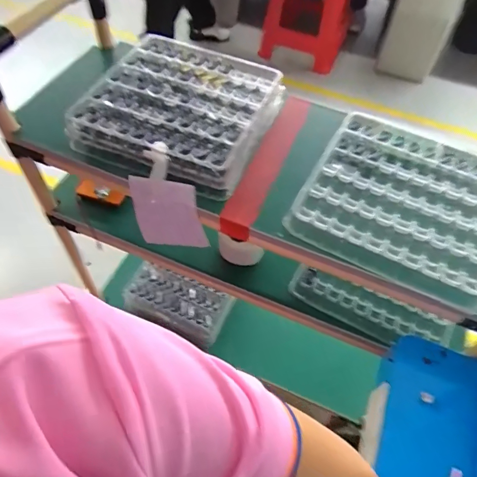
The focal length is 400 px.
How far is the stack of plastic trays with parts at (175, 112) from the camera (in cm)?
62.3
